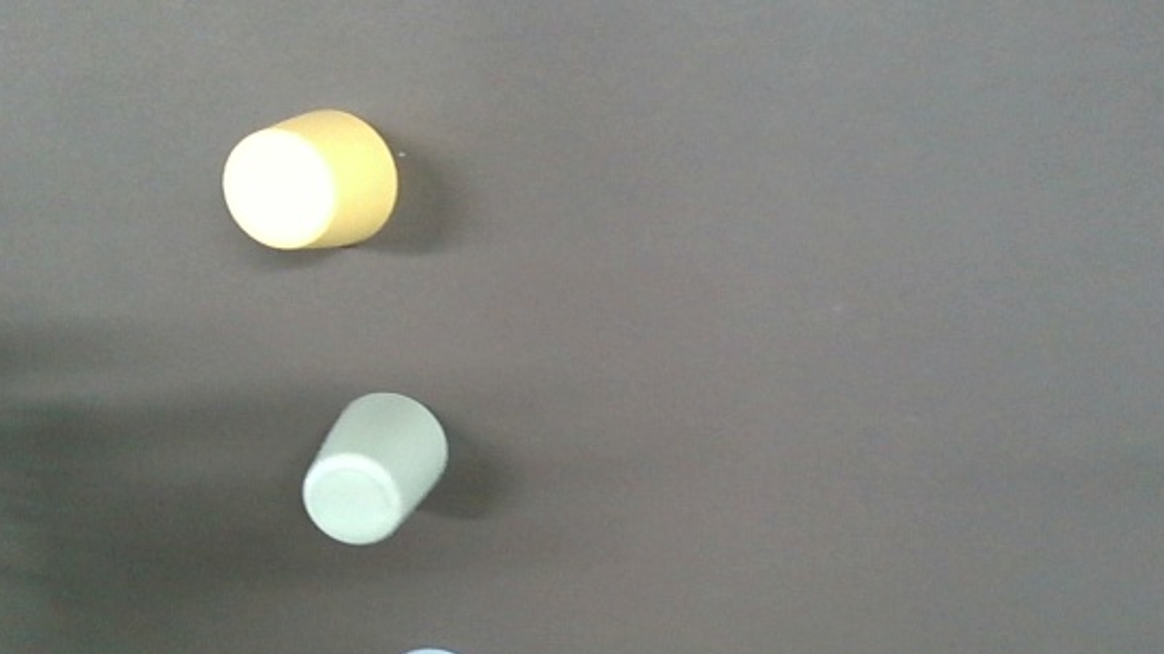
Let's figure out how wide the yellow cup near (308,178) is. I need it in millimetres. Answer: ~68 mm
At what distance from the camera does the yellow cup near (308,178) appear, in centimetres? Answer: ~39.8 cm
